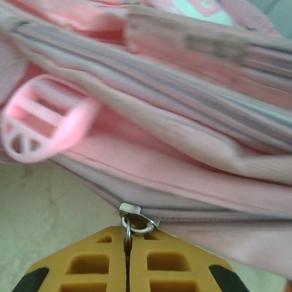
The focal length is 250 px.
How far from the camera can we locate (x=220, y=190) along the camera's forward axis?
7.4 centimetres

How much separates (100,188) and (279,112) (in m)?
0.062

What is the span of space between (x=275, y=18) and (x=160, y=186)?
0.607 m

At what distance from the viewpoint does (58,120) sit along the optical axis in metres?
0.088

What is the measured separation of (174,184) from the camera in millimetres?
79

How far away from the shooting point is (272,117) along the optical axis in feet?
0.238

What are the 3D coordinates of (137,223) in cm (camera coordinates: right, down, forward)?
(-0.3, 2.6, 8.4)

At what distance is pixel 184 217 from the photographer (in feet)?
0.262

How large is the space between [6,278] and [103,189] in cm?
13.4

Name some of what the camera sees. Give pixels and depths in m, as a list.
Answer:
- student bag (197, 148): 0.075 m
- pink plastic buckle (41, 119): 0.090 m

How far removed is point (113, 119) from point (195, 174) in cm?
3.6

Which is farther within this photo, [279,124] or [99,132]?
[99,132]

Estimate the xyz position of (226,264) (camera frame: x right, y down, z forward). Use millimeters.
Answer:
(21, 31, 66)

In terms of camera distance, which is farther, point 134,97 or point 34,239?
point 34,239

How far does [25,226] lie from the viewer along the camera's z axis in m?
0.181

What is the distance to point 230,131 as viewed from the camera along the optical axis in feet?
0.250

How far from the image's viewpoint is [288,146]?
7.2cm
